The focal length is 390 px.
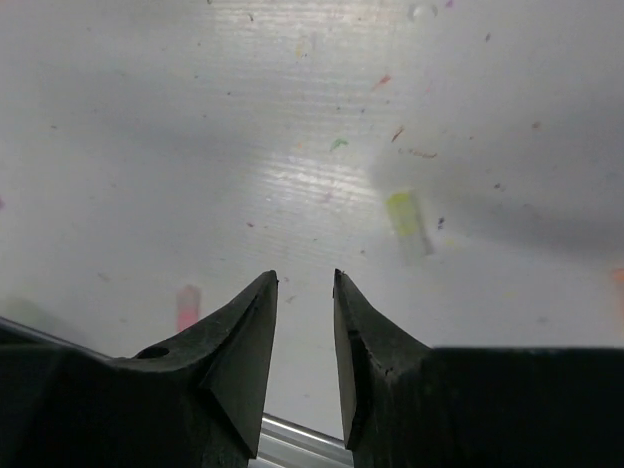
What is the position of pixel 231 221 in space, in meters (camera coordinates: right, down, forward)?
(-0.052, -0.008, 0.255)

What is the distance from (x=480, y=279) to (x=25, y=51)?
32.5 cm

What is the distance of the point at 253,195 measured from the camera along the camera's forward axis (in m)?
0.242

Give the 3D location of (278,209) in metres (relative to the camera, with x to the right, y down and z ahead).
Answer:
(-0.020, -0.015, 0.239)

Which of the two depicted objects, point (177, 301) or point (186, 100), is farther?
point (177, 301)

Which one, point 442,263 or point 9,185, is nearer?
point 442,263

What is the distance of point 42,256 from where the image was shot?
13.32 inches

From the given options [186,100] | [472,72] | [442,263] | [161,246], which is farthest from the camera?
[161,246]

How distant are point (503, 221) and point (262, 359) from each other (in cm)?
14.4

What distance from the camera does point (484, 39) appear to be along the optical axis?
6.73 inches

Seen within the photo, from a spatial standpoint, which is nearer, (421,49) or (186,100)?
(421,49)

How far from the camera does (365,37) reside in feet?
0.617

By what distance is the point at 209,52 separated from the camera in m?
0.219

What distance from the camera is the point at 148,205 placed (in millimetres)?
274

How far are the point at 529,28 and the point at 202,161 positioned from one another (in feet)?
0.608

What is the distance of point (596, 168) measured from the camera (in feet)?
0.567

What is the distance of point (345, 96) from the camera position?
0.660 ft

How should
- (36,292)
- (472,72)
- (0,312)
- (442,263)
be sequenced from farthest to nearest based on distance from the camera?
(0,312), (36,292), (442,263), (472,72)

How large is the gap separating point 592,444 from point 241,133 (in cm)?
22.3

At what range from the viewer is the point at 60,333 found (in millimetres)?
371

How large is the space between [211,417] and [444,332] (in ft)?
0.624

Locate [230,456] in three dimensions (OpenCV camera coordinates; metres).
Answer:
(-0.016, 0.045, 0.079)

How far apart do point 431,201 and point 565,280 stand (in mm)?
77
